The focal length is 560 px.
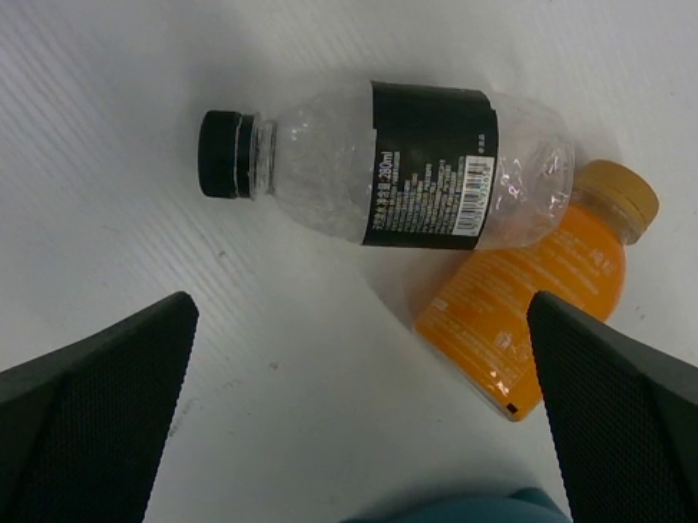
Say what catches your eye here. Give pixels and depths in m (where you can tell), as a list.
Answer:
- black label (383, 162): 0.185 m
- orange bottle (533, 288)

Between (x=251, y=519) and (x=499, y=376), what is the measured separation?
0.161m

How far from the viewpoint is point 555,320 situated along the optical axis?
4.97 inches

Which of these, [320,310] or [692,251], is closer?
[320,310]

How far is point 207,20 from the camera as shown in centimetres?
20.8

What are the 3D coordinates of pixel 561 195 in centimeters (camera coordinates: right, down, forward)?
(7.8, -2.4, 20.1)

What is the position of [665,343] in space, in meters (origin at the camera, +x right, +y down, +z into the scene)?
(0.189, 0.049, 0.321)

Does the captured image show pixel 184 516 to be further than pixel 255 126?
Yes

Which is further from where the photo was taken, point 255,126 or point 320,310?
point 320,310

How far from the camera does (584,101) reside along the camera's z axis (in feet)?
0.829

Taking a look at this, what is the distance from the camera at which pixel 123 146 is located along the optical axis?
0.218m

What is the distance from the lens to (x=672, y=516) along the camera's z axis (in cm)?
7.5

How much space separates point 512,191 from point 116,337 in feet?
0.446

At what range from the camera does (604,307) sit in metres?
0.227

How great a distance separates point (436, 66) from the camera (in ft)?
0.761

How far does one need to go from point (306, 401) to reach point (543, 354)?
0.540ft

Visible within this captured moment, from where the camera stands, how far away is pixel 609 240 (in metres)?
0.230

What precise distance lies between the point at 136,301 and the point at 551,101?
0.204 metres
